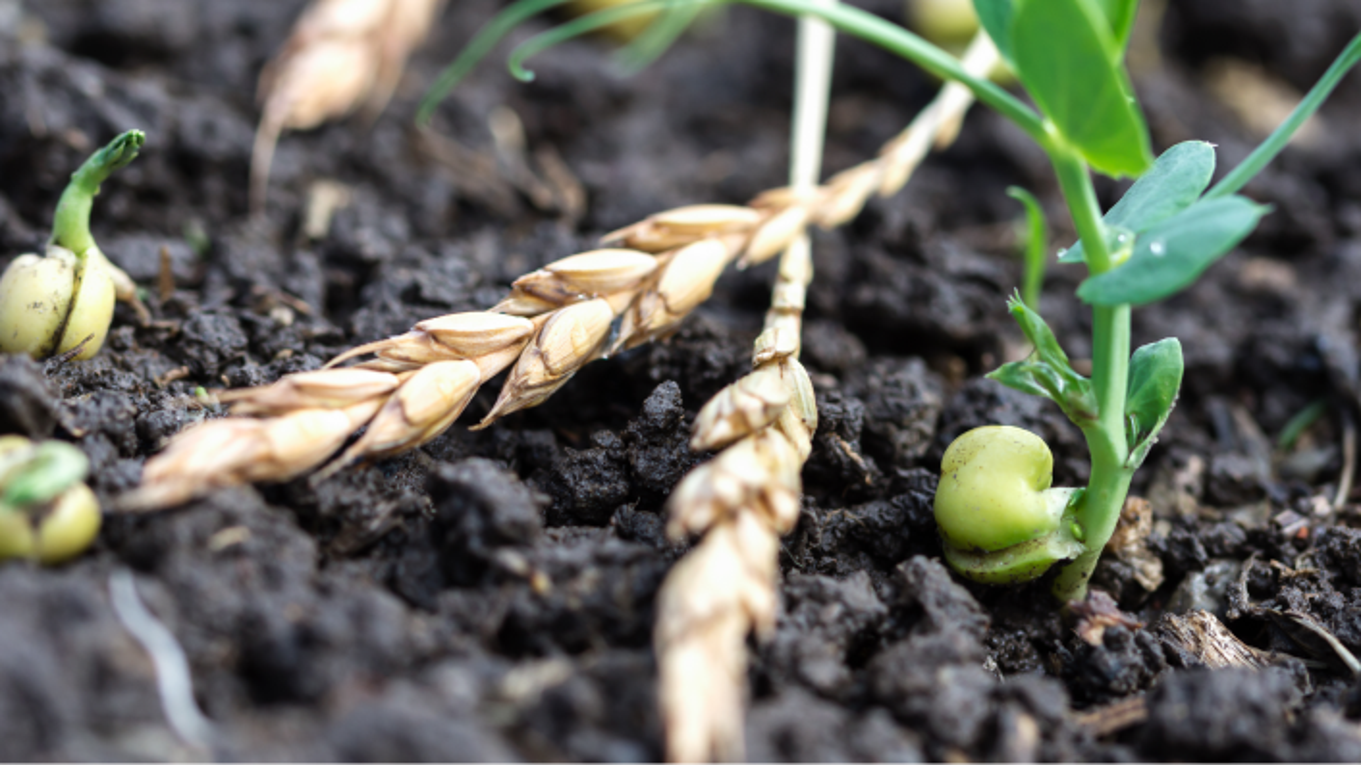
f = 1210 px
Prompt: Report the depth value at the dry straw near 521,340. I need it in meters. Leave out the unit.
Response: 0.084

Prompt: How much is the width of the green stem near 1101,380 (meters)? Leave out the unit.
Response: 0.002

Prompt: What is the depth value of the green stem near 1101,380 (meters)? Leave out the unit.
Response: 0.075

Prompt: I'd like to know the distance between the green stem near 1101,380 and the green leaf near 1174,253. I need it in meters. Leave out the unit.
Response: 0.010

